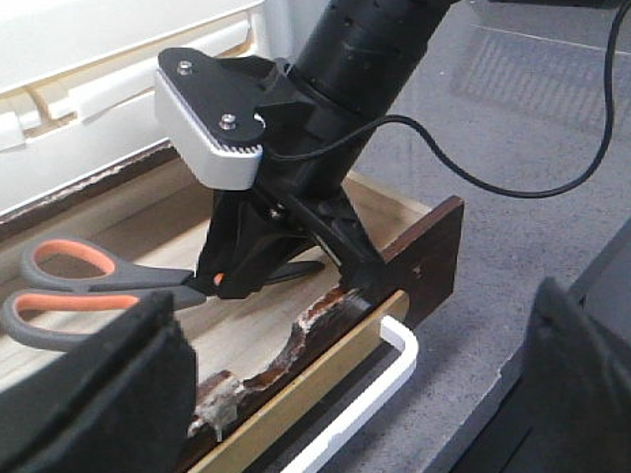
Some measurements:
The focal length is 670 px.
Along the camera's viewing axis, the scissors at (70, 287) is 40.4 centimetres out.
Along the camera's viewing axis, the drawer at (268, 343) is 40.9 centimetres out.
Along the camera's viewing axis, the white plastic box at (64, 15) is 35.9 centimetres out.
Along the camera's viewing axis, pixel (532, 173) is 73.5 centimetres out.
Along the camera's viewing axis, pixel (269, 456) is 34.5 centimetres out.
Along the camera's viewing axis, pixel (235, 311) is 43.1 centimetres out.
